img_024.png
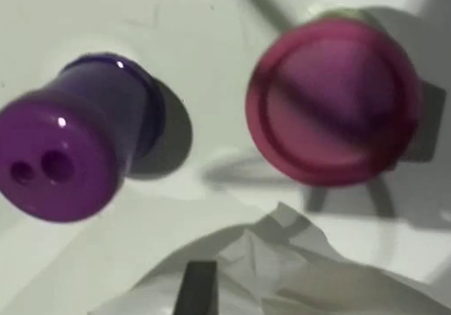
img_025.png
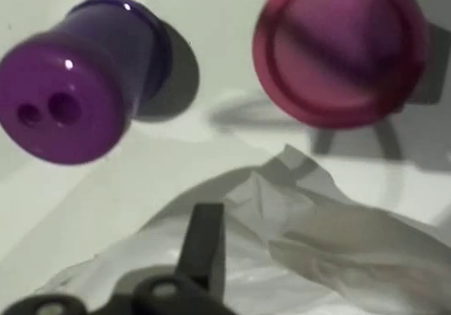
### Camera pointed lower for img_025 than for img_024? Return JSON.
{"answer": "yes"}

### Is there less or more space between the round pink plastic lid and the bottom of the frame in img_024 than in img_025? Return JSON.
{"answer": "less"}

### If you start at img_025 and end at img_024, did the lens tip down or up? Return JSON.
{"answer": "up"}

